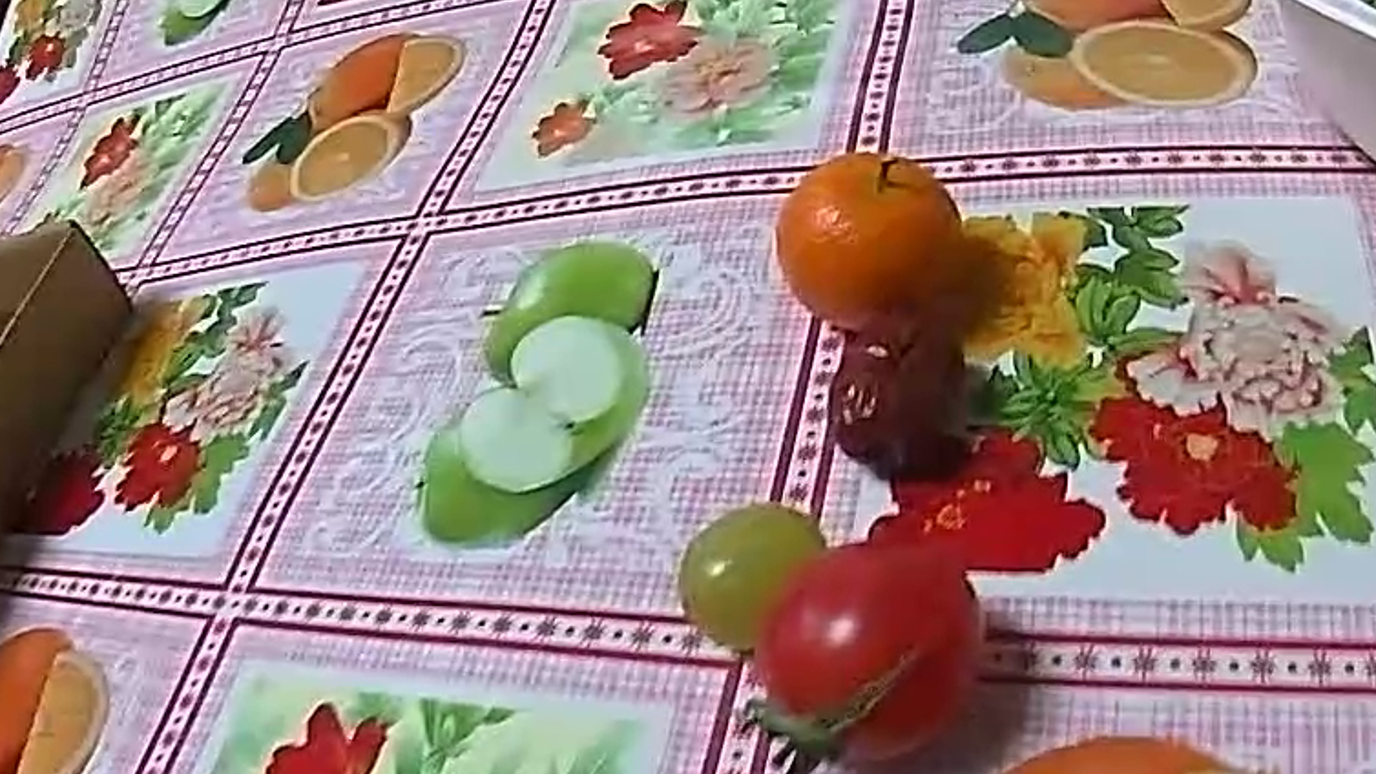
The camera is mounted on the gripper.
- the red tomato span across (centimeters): 3.3
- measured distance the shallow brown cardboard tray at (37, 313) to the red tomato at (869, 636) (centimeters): 27.2
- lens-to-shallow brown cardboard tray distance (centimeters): 29.4
